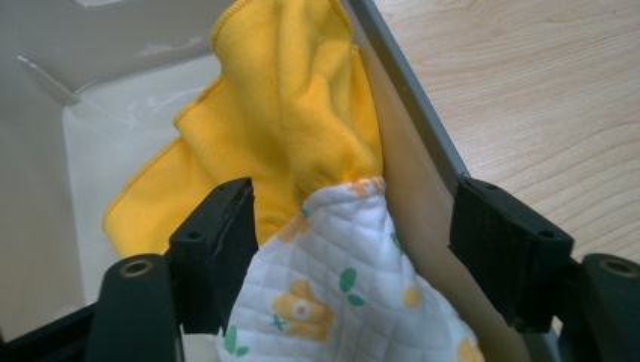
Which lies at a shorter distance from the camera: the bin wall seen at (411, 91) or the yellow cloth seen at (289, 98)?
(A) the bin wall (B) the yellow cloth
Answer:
(B) the yellow cloth
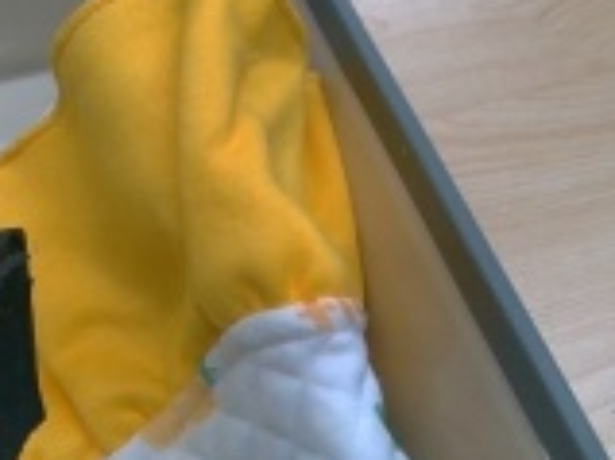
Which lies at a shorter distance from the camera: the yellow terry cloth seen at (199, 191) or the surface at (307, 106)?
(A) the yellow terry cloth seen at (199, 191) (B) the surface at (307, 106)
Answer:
(A) the yellow terry cloth seen at (199, 191)
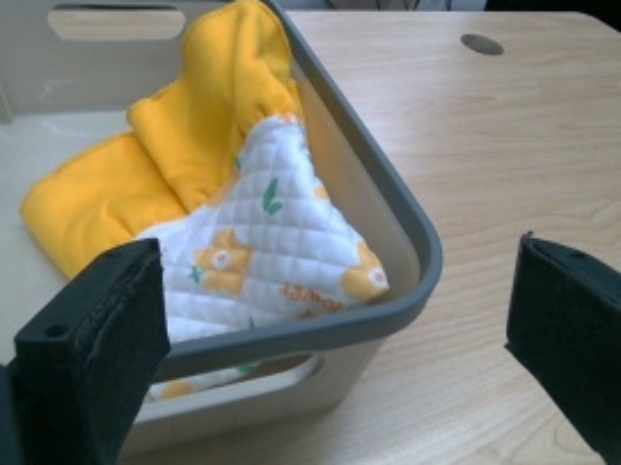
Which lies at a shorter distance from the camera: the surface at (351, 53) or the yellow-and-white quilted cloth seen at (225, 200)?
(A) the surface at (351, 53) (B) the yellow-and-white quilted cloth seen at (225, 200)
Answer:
(B) the yellow-and-white quilted cloth seen at (225, 200)
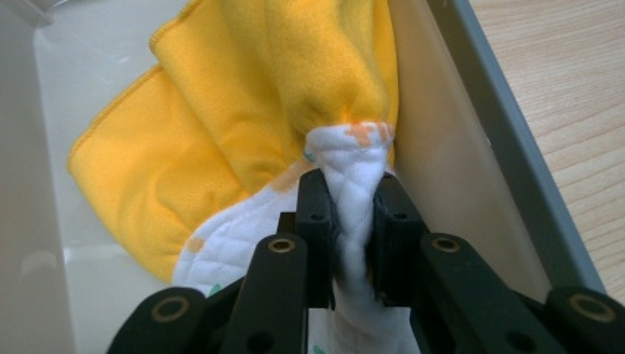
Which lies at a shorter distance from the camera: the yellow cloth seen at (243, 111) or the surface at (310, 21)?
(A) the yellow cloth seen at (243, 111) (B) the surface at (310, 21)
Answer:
(B) the surface at (310, 21)
